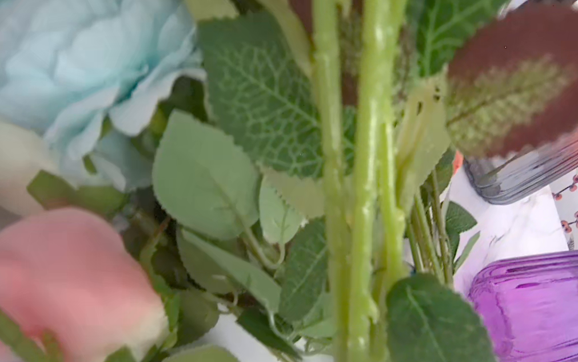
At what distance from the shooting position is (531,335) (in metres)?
0.280

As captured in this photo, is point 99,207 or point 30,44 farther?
point 99,207

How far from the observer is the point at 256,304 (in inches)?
6.27

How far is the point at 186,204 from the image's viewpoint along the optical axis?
130mm

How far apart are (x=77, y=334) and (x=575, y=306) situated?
321 millimetres

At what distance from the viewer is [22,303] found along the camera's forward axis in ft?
0.367

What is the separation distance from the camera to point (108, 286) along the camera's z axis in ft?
0.397

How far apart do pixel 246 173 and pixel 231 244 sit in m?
0.028

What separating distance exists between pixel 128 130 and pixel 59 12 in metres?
0.029

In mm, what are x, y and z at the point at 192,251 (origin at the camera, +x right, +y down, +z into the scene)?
(-33, 24, 145)

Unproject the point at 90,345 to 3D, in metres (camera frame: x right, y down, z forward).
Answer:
(-0.054, 0.044, 0.116)

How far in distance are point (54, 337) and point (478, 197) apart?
16.71 inches

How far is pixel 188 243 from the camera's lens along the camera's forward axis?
0.143 meters

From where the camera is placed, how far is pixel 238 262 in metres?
0.145

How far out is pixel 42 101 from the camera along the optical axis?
0.111 metres

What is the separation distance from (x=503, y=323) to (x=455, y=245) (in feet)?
0.315

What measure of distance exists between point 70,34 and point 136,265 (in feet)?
0.212

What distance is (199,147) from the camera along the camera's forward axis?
0.125 meters

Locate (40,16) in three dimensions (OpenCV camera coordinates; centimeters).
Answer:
(-5.7, -3.5, 10.7)
